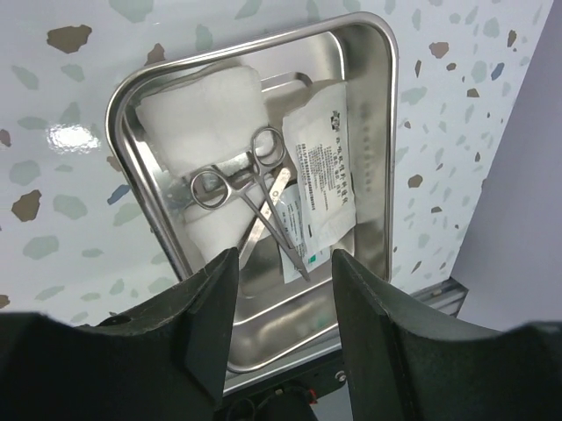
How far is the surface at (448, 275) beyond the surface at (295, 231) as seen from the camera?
Roughly 7.2 in.
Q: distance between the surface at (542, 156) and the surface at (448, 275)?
Roughly 7.0 in.
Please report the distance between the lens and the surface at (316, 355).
Roughly 15.7 in.
